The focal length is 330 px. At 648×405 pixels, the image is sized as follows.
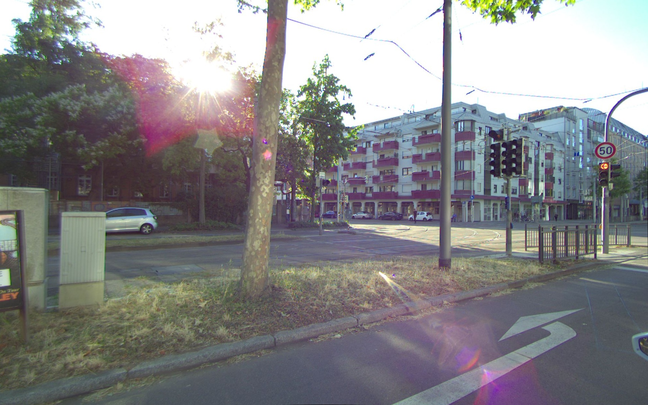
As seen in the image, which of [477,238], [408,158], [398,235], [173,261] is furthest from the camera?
[408,158]

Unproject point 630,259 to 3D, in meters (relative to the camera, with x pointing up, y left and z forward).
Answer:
(-1.55, -9.03, 9.89)

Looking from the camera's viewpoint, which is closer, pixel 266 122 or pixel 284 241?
pixel 266 122

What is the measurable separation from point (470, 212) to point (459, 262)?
160 ft

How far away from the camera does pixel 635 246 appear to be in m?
12.9

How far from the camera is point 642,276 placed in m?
7.29

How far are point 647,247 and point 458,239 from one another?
6803 millimetres

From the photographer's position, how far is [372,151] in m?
61.6

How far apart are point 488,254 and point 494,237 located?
8153mm

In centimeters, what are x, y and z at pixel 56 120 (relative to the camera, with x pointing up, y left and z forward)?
(593, 1976, 2436)

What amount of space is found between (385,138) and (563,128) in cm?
4223

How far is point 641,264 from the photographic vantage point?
920 centimetres

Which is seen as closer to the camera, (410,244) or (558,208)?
(410,244)

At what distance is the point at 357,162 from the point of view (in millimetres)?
62183

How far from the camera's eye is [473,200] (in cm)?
5190

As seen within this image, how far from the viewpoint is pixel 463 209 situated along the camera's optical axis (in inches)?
1929

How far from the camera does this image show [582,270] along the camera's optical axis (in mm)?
7914

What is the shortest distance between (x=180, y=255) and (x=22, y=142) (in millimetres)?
16642

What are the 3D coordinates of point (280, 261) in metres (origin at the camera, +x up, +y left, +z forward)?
(-1.54, 1.32, 9.47)

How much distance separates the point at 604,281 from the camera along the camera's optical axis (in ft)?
22.4

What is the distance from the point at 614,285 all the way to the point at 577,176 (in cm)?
8804

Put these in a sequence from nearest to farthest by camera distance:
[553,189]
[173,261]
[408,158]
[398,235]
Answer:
[173,261] < [398,235] < [408,158] < [553,189]

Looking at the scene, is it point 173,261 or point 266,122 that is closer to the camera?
point 266,122
